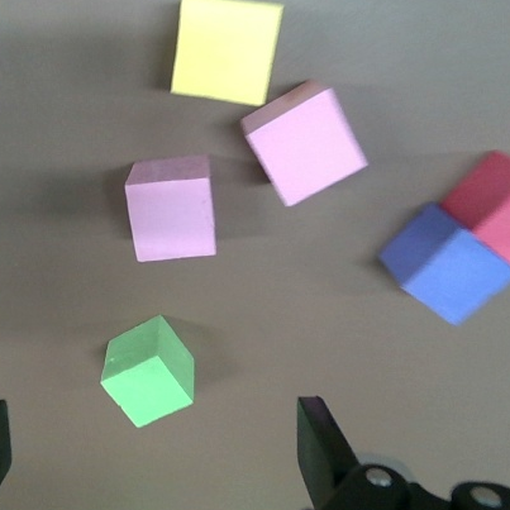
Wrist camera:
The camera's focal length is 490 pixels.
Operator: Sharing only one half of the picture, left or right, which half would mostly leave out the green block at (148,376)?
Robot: right
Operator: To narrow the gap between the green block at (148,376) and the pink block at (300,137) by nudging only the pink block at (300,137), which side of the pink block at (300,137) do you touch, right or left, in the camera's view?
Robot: right
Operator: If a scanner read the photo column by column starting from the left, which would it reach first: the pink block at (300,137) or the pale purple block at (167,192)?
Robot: the pale purple block
